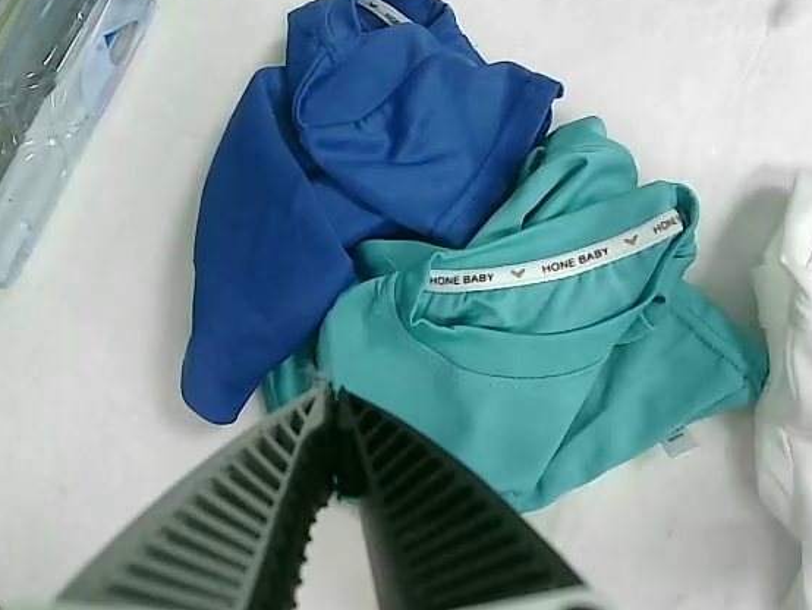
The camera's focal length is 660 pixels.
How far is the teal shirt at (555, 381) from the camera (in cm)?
29.5
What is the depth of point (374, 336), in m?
0.298
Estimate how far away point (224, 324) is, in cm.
32.0
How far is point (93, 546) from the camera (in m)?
0.361
